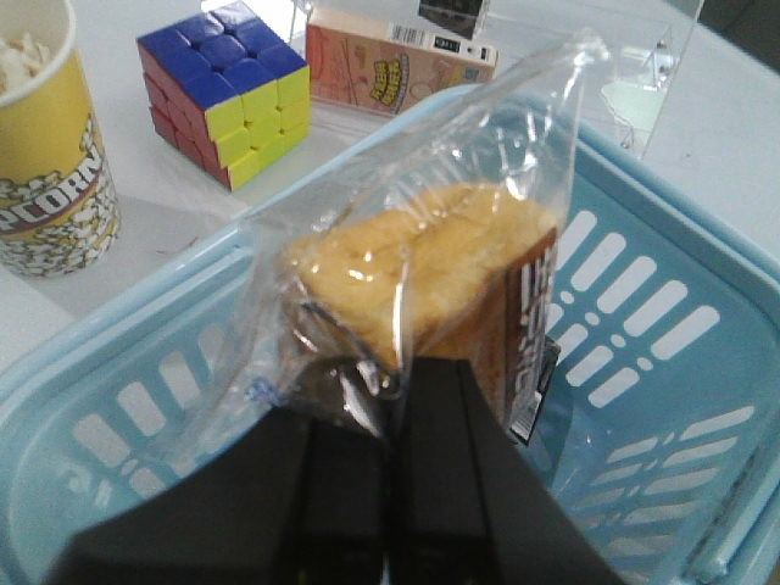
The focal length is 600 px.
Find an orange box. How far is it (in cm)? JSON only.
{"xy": [378, 66], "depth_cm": 49.1}
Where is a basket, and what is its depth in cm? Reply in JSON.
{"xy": [656, 439], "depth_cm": 33.6}
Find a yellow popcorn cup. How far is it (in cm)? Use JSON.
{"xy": [57, 195], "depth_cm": 35.7}
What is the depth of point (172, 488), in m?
0.07
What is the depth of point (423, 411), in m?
0.09
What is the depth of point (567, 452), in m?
0.40
